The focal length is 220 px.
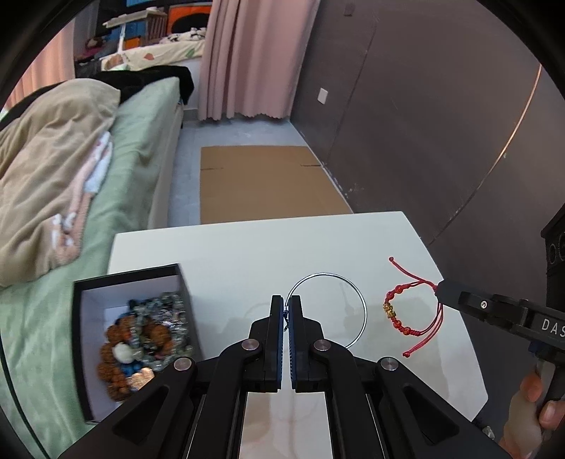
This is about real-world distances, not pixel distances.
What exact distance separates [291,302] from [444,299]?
0.360 ft

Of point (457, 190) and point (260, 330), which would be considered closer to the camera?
point (260, 330)

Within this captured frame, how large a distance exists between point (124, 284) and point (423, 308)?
0.33 metres

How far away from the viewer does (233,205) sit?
896 mm

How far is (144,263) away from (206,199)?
0.74 m

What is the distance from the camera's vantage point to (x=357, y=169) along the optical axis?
0.93 m

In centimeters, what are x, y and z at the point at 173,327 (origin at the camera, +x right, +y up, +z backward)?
(-9.4, -7.0, -15.9)

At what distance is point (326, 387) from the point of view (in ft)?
0.21

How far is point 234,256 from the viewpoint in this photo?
9.19 inches

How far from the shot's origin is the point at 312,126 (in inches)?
49.04

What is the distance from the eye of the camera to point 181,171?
38.32 inches

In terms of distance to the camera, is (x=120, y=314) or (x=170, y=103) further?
(x=170, y=103)

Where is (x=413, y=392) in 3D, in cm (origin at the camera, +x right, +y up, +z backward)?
(4.2, -4.8, -4.9)

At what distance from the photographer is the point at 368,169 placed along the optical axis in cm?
86.2

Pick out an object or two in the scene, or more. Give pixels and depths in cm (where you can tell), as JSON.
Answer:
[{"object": "black jewelry box", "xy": [131, 327], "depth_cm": 13.0}, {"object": "thin silver hoop", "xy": [356, 293]}, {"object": "white table", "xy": [247, 247], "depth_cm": 24.3}, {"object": "dark wall", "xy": [441, 123], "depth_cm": 47.1}, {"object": "bracelet", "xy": [399, 317]}]

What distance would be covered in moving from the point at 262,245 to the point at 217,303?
8.6 cm

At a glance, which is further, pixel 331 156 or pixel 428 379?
pixel 331 156

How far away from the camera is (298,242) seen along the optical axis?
262 mm
